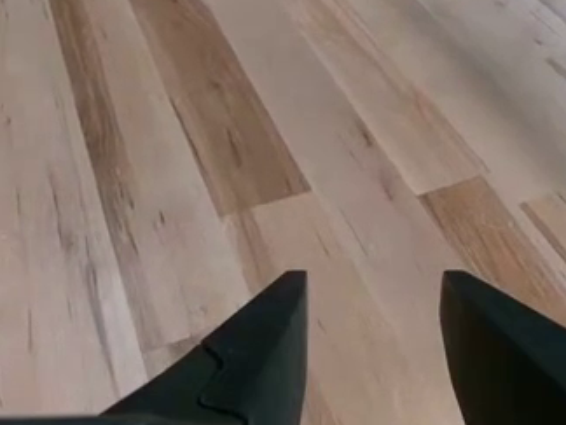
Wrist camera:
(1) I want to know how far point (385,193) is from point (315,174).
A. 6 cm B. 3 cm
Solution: B
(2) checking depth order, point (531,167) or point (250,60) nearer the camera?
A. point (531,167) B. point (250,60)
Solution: A
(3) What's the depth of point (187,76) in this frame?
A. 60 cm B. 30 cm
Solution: B
